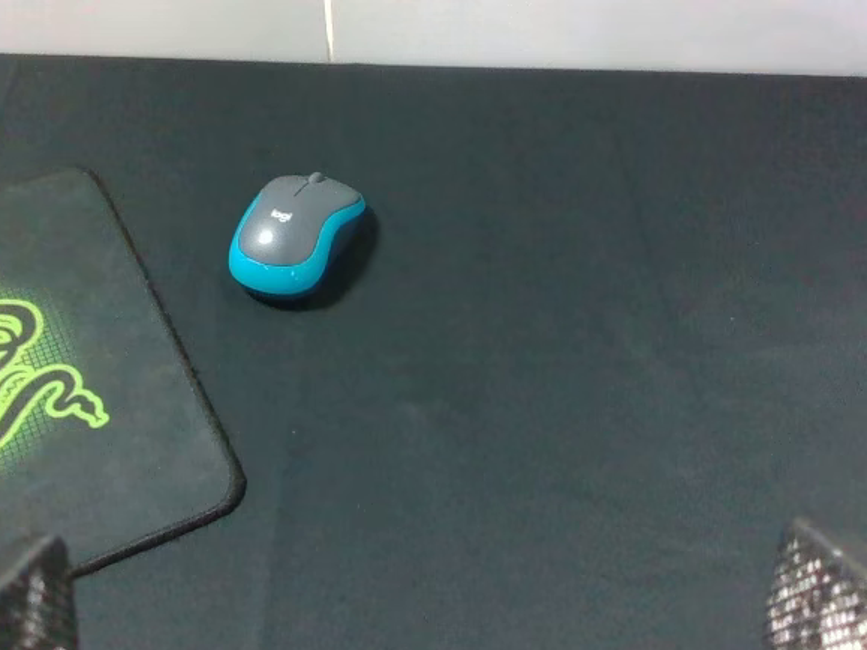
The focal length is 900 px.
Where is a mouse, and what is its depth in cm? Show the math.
Pixel: (295, 225)
Edges: (247, 211), (335, 257)
Span in pixels = √((335 - 247)² + (257 - 211)²) = 99 px
Real span ≈ 5.5 cm
Distance from the camera = focal length · real span / span in pixels = 900 · 5.5 / 99 = 50.0 cm
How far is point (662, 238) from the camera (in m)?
0.534
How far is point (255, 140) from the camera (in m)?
0.606
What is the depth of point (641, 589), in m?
0.390
